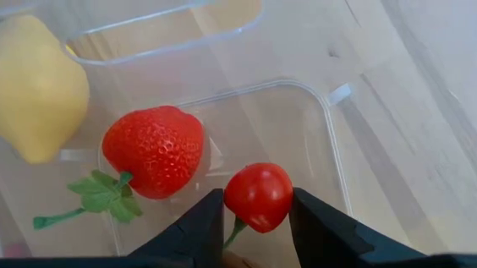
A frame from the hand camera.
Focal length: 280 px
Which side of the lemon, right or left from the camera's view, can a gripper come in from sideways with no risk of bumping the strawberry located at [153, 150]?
Left.
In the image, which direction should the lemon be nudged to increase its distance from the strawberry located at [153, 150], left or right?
Left.
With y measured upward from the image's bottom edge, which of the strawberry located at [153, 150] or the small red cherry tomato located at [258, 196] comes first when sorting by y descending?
The strawberry.
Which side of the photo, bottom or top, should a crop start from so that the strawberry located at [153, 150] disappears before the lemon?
Bottom.
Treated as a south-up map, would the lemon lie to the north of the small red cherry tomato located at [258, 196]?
No.
